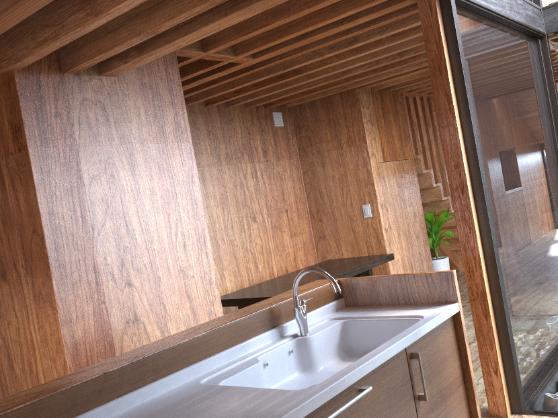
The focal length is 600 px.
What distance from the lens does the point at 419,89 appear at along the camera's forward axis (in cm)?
663

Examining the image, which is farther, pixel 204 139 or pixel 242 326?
pixel 204 139

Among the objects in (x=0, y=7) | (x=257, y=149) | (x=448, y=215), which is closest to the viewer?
(x=0, y=7)

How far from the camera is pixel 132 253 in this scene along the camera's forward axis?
291 centimetres

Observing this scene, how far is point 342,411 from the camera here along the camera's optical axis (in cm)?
175

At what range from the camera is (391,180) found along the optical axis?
6089 millimetres

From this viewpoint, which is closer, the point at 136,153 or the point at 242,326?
the point at 242,326

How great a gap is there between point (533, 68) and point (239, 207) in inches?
106

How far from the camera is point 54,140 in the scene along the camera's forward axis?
2664mm

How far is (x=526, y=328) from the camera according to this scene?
3.63 metres

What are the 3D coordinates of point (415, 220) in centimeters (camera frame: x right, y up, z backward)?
(147, -12, -641)

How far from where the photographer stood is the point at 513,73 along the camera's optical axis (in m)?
4.15

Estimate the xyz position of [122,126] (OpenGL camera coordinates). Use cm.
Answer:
(-78, 41, -297)

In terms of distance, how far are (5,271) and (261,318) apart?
4.33 ft

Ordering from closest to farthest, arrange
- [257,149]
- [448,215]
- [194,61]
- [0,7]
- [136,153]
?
1. [0,7]
2. [136,153]
3. [194,61]
4. [257,149]
5. [448,215]

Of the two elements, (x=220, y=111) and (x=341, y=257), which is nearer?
(x=220, y=111)

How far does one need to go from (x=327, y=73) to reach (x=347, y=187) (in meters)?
1.49

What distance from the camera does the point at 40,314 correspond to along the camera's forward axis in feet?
8.71

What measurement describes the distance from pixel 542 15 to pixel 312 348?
3727 mm

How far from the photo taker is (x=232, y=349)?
7.07 feet

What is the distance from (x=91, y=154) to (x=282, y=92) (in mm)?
2921

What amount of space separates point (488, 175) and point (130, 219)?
6.66 feet

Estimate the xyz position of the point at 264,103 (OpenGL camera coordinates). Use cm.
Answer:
(-14, 100, -564)
